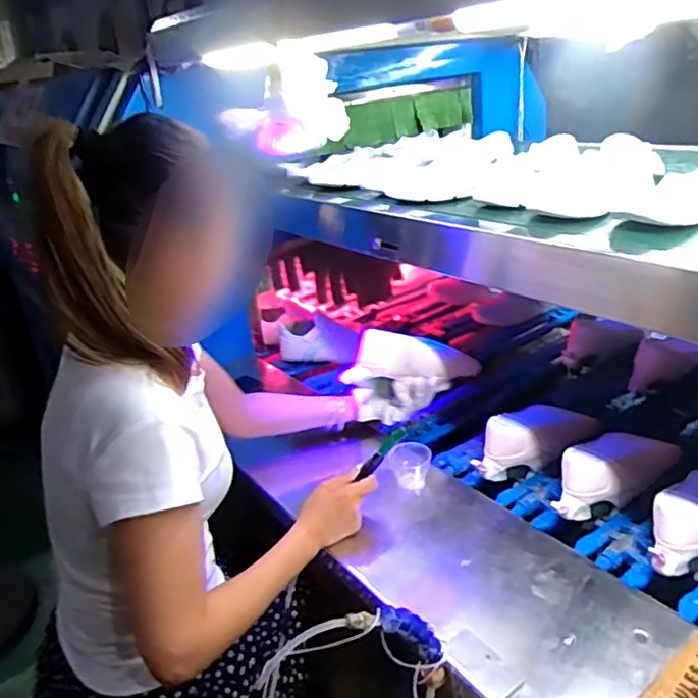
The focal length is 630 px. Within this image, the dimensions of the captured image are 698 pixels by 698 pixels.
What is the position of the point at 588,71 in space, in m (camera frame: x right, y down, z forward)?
(0.621, -0.719, 1.593)

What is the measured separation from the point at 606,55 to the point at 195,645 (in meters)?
1.61

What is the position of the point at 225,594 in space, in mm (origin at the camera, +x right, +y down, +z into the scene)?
(-140, 278, 722)

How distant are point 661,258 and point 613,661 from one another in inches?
16.92

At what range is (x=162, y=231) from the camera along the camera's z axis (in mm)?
706

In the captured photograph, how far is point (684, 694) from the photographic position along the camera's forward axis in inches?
24.05

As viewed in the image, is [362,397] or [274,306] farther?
[274,306]

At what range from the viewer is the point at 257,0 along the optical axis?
784 mm

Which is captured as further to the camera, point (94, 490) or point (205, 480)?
point (205, 480)

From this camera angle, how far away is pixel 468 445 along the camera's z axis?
105.7 cm

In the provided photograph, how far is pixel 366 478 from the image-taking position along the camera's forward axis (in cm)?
85.8

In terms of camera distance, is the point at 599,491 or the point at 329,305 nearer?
the point at 599,491

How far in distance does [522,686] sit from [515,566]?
15.9cm

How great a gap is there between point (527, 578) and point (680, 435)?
20.38 inches

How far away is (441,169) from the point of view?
109.9 centimetres

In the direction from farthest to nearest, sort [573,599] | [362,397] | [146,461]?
1. [362,397]
2. [573,599]
3. [146,461]

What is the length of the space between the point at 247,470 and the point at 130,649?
34.9 cm

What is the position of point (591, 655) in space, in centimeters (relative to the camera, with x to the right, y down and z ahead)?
(25.2, 31.8, 66.5)

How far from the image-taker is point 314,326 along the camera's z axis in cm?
140.6

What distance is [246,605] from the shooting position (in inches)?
28.92

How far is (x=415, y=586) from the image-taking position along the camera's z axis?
0.77 meters

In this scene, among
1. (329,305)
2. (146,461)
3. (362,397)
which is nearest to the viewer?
(146,461)

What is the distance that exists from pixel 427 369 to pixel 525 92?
1.00 metres
